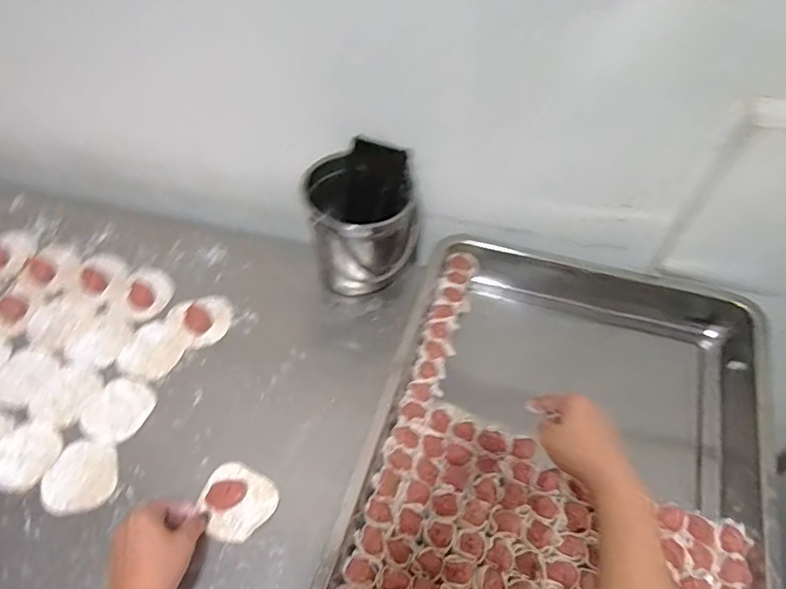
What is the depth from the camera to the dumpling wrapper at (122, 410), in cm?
64.3
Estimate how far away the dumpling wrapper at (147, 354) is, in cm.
69.9
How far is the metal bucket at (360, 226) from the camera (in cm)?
69.7
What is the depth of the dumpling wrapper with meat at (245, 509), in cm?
57.6
